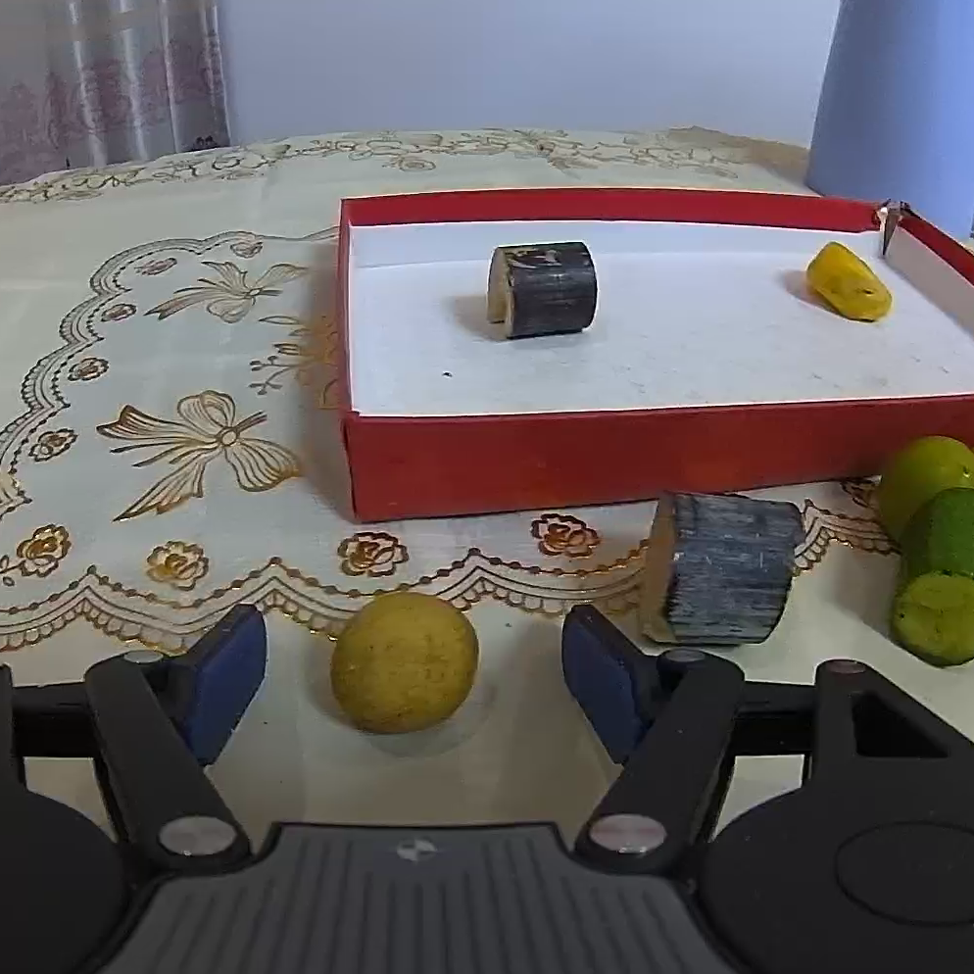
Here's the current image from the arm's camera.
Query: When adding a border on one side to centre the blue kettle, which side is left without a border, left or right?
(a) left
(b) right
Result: a
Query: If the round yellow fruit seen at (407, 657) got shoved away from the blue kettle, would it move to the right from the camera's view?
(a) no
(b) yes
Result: a
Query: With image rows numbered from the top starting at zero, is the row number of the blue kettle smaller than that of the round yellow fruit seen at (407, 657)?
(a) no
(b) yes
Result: b
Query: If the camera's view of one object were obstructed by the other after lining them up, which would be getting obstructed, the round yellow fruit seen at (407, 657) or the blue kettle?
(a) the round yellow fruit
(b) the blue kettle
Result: b
